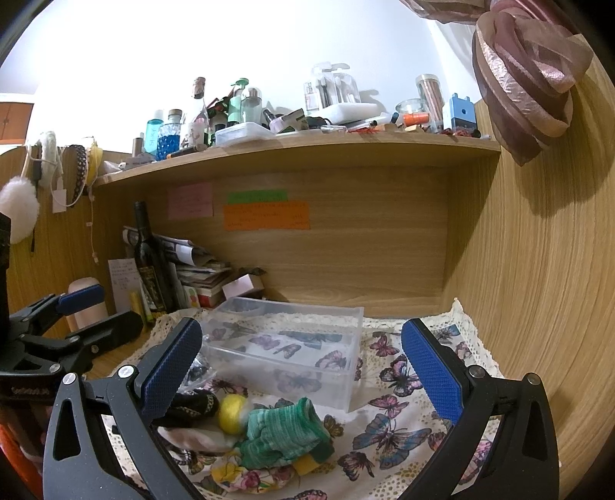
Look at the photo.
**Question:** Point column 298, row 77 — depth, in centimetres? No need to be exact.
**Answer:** Approximately 45 cm.

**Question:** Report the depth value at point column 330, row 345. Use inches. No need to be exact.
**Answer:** Approximately 16 in.

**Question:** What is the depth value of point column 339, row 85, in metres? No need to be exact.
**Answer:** Approximately 0.40 m.

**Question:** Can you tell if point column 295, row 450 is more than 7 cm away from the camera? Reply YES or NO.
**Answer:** YES.

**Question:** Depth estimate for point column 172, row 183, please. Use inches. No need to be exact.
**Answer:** Approximately 21 in.

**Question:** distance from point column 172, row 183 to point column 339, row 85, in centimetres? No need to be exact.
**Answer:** Approximately 46 cm.

